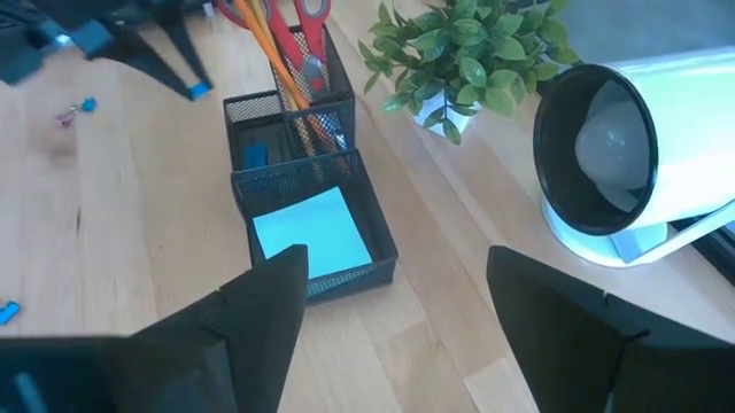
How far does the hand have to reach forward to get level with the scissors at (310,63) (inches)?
8.6 in

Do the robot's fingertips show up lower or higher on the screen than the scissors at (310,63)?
Lower

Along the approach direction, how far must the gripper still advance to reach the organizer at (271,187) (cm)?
19.9 cm

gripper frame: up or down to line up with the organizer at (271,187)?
Down

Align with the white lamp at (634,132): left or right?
Right

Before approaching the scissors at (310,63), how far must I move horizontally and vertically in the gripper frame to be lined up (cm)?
5.5 cm left, 5.8 cm up

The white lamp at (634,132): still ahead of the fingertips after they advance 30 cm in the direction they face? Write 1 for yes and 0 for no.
0

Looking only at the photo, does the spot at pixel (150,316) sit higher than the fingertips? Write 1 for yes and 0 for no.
0

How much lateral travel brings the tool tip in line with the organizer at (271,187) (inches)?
3.5 in left

